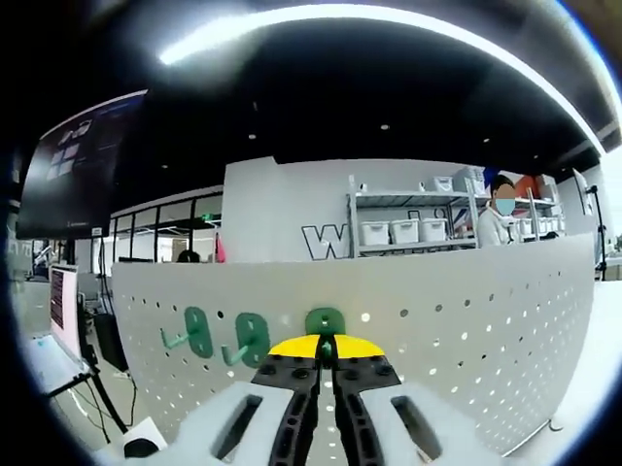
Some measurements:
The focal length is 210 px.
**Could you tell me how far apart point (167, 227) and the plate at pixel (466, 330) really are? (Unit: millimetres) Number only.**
4679

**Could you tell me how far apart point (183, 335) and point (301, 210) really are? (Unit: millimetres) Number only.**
2630

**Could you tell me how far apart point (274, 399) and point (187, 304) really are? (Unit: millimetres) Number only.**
128

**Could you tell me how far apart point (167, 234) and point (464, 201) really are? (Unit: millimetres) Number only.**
5252

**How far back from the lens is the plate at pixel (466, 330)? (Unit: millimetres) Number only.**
113

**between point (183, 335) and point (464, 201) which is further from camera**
point (464, 201)

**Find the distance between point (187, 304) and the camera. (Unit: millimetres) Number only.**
133

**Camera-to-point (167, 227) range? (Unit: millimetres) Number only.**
3387

